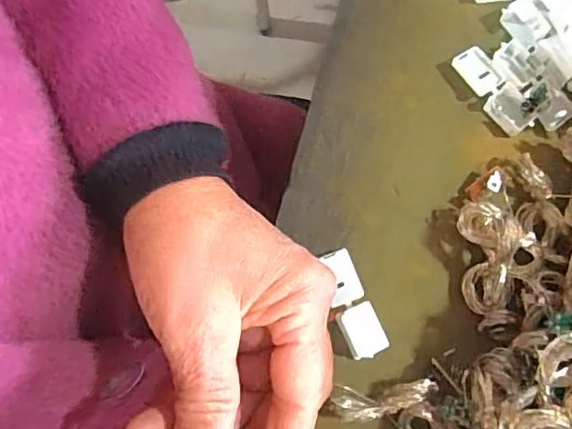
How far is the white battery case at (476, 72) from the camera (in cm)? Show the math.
Edge pixels: (462, 52), (494, 92)
Actual size ~ 2.9 cm
Apparent size = sqrt((494 - 462)**2 + (92 - 52)**2) = 51 px
Focal length ~ 540 px
Depth = focal length * actual size / apparent size = 540 * 2.9 / 51 = 30.7 cm
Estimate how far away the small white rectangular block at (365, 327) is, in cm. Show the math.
Edge pixels: (351, 306), (373, 357)
Actual size ~ 2.8 cm
Apparent size = sqrt((373 - 351)**2 + (357 - 306)**2) = 56 px
Depth = focal length * actual size / apparent size = 540 * 2.8 / 56 = 27.0 cm
